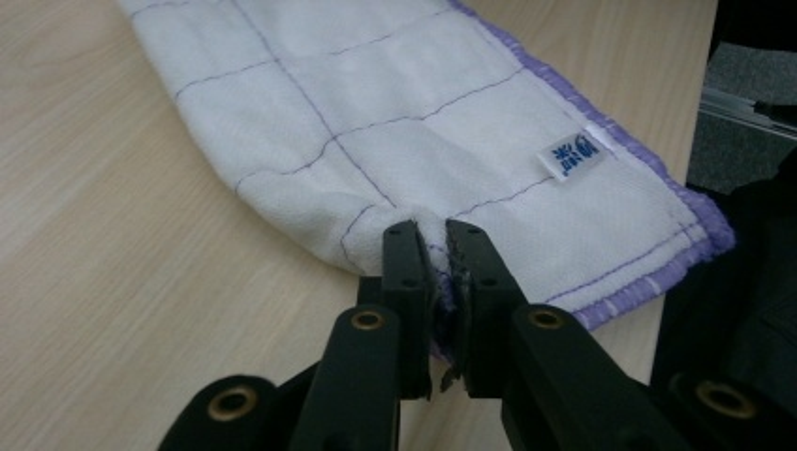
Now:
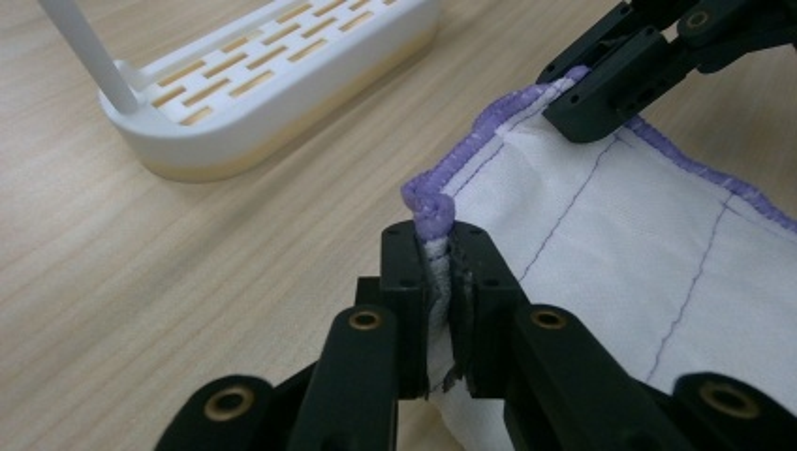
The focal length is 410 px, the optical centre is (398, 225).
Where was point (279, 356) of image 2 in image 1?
out of view
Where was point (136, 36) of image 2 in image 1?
out of view
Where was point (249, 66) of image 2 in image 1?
out of view
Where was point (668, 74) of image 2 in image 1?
moved
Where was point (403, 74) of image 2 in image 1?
out of view
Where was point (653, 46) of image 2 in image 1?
moved
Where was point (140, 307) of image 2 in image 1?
out of view
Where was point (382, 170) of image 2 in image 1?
out of view
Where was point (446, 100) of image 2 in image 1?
out of view
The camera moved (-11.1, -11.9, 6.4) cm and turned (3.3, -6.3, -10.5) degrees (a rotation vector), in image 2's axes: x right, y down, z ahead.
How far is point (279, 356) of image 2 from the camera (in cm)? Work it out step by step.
Match in image 1: out of view, so can't triangulate
Estimated depth ≈ 12.3 cm
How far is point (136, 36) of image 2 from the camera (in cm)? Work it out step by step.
Match in image 1: out of view, so can't triangulate
Estimated depth ≈ 20.6 cm
